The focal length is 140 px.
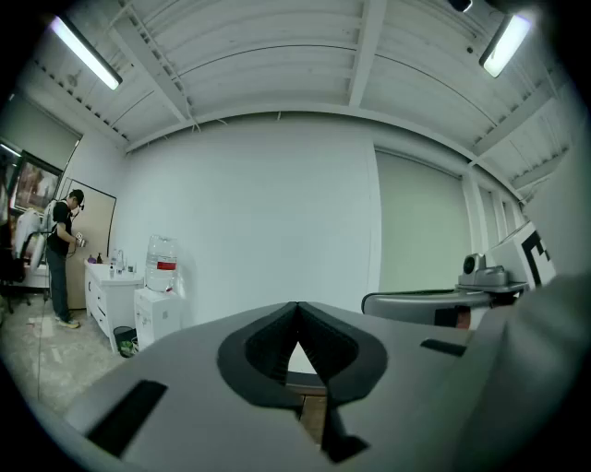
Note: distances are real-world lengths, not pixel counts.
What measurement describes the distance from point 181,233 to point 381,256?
184.1 cm

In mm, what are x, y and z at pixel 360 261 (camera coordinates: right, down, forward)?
(477, 190, 968)

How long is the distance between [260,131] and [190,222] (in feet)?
3.813

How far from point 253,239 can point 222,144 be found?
3.778 ft

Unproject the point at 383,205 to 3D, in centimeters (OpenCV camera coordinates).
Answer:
(83.6, -29.3, 118.8)

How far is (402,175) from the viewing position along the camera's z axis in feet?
4.062

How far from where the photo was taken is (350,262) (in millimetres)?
971

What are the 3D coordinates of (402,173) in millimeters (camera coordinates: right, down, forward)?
(1166, -684, 1242)

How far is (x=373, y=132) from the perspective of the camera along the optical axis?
1.163m

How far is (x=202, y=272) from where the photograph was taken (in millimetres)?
1020

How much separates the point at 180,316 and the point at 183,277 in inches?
14.93

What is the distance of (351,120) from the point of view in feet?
3.997

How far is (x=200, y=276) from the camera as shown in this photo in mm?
1016

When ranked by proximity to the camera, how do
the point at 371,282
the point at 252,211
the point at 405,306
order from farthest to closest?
the point at 252,211, the point at 371,282, the point at 405,306

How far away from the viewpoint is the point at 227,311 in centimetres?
95.8

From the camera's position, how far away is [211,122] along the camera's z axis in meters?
1.352

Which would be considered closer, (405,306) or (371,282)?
(405,306)

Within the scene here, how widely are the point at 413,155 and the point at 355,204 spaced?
117.9 centimetres

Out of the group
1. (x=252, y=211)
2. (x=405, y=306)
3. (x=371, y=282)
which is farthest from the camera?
(x=252, y=211)

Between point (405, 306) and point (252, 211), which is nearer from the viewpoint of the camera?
point (405, 306)

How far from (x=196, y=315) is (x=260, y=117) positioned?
213.4 cm

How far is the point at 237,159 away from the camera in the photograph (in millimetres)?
1192
